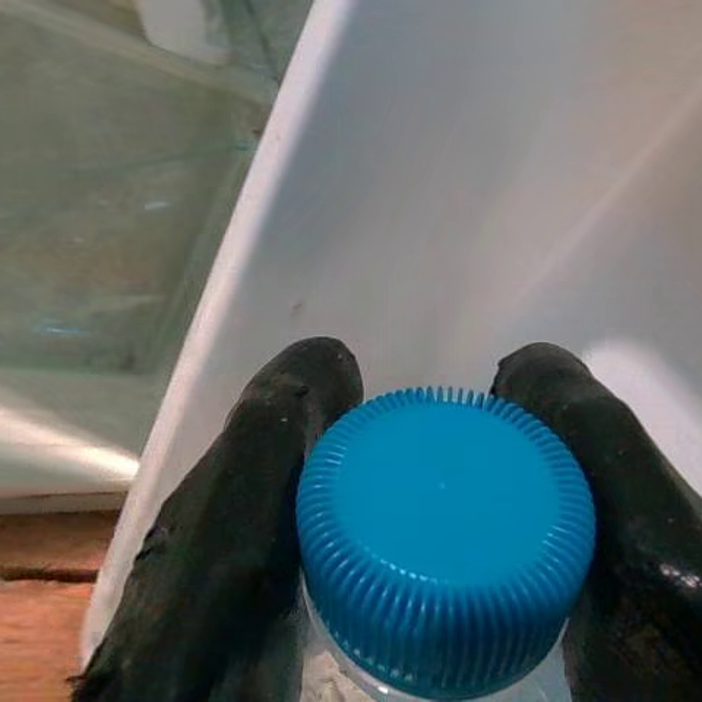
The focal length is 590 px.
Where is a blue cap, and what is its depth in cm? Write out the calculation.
Position in the image: (448, 525)
Opposite edges: (302, 544), (593, 544)
Span in pixels = 593 − 302 = 291 px
True span ≈ 3.1 cm
Depth = focal length × true span ÷ span in pixels = 590 × 3.1 ÷ 291 = 6.3 cm
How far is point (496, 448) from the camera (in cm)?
6.7
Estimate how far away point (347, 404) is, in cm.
9.0
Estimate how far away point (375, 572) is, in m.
0.058
